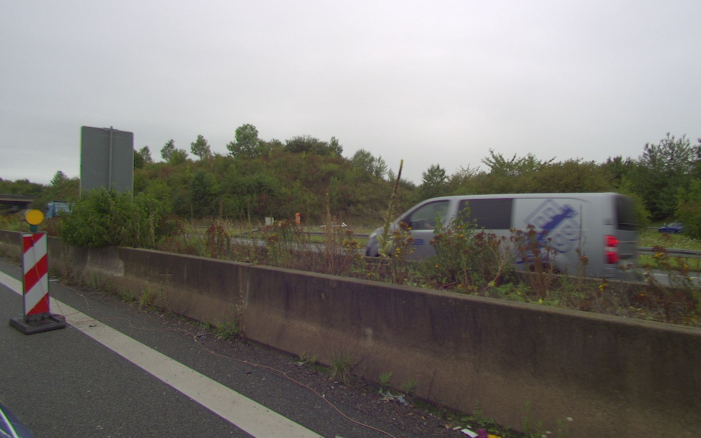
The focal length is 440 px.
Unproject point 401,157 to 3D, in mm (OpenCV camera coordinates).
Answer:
(507, -593, 4325)

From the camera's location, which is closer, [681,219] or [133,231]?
[681,219]

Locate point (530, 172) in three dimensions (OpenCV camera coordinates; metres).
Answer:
(15.37, -3.89, 37.54)

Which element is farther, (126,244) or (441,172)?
(441,172)

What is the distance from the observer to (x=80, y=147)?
11.3 meters

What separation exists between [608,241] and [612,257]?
230mm

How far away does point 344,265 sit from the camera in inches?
265

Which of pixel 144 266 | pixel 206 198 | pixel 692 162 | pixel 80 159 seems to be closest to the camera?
pixel 144 266

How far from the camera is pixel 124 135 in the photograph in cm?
1199

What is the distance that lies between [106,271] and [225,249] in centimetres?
361

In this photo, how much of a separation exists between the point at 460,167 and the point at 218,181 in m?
44.1

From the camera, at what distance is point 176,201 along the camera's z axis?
233 ft

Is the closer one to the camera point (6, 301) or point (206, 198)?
point (6, 301)

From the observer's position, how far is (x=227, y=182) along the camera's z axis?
73138 mm

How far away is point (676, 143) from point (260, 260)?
73.4 m

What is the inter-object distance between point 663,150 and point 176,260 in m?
73.9

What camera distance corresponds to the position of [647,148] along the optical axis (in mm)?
63854

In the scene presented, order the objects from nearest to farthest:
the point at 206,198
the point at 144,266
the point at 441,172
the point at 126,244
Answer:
the point at 144,266 → the point at 126,244 → the point at 441,172 → the point at 206,198

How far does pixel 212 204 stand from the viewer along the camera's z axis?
2768 inches

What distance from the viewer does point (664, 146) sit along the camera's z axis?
63.7 m

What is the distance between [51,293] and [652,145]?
251 feet

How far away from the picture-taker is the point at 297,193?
2994 inches

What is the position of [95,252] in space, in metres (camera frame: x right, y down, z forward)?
(-5.05, 0.64, 8.89)
